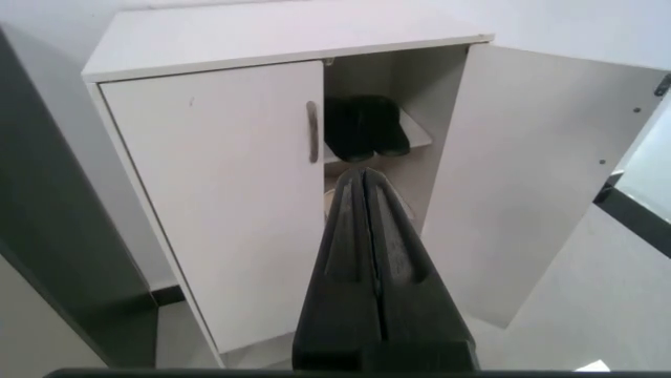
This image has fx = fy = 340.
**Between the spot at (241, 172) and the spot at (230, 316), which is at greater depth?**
spot at (230, 316)

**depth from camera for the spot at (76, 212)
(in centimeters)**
64.4

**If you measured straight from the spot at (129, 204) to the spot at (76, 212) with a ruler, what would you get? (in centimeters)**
14.2

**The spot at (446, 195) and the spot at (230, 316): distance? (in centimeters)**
48.5

